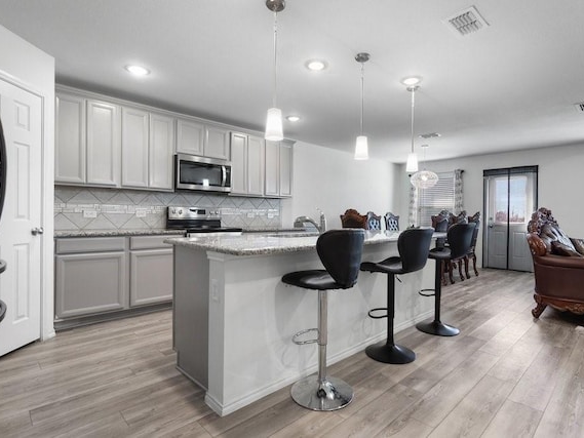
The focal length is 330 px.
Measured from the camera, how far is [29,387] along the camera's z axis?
7.10ft

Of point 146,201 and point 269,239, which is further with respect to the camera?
point 146,201

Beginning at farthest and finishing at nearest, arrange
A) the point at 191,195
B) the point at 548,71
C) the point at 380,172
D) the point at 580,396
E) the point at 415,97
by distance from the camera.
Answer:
1. the point at 380,172
2. the point at 191,195
3. the point at 415,97
4. the point at 548,71
5. the point at 580,396

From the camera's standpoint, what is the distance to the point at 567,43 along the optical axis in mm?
2545

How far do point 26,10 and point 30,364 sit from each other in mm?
2495

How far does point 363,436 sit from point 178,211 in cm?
358

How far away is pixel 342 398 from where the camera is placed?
2.00 metres

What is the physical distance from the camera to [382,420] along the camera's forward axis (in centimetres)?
182

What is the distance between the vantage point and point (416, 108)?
4.16 m

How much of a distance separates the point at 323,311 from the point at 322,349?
0.76 feet

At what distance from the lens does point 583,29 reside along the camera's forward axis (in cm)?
235

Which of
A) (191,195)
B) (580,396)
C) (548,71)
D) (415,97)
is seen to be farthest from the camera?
(191,195)

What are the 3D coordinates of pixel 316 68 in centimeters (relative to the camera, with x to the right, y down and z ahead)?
(23, -138, 306)

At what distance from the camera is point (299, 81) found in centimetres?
339

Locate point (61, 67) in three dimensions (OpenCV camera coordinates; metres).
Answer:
(-2.15, -1.42, 3.17)

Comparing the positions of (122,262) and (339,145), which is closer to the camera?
(122,262)

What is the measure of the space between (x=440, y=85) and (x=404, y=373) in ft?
9.24

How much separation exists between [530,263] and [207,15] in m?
7.17

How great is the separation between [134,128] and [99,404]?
2.90m

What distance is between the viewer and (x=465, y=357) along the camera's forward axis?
2.61m

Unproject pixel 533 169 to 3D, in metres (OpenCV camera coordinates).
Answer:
(4.76, -0.97, 6.47)

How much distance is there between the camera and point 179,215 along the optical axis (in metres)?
4.49

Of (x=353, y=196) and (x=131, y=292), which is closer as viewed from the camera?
(x=131, y=292)
